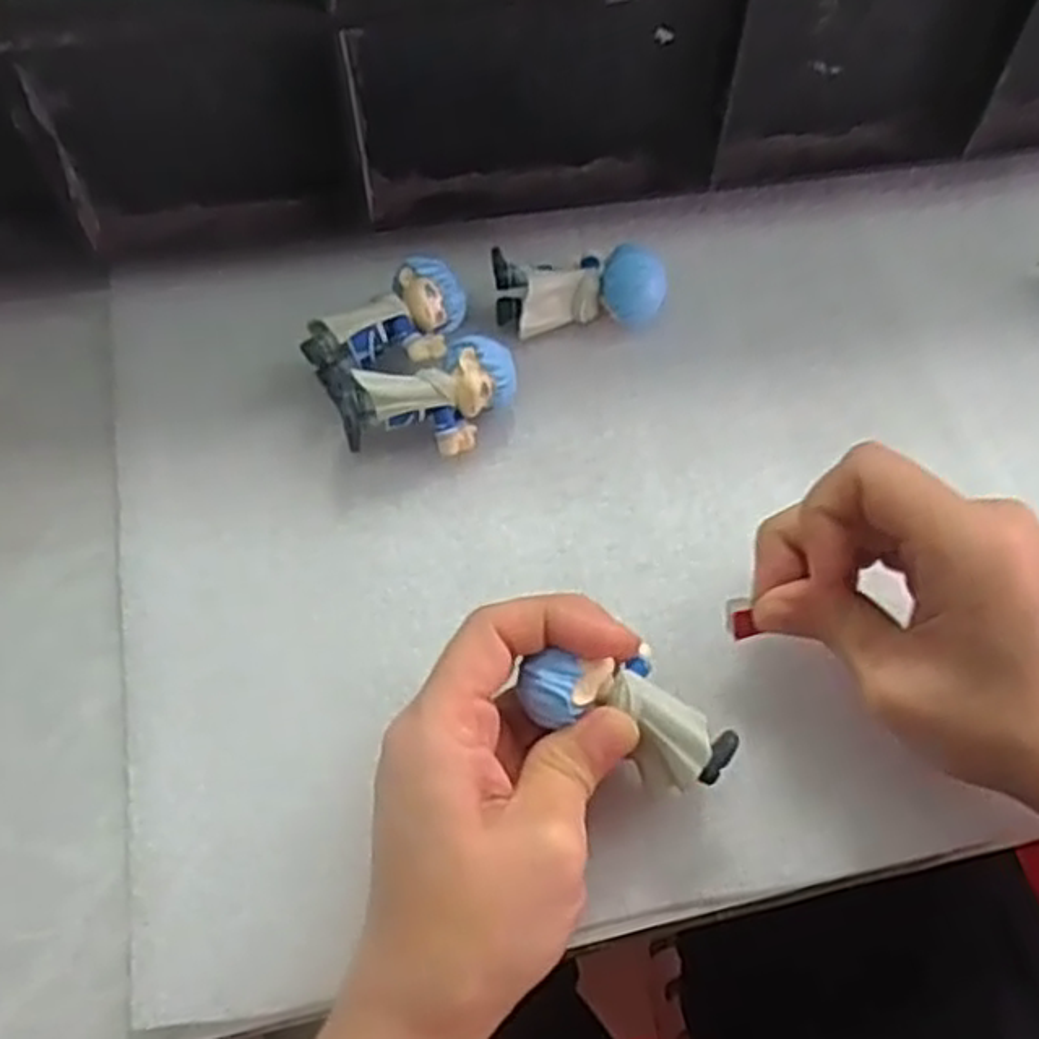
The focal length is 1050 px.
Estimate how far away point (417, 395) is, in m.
0.348
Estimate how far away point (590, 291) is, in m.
0.377
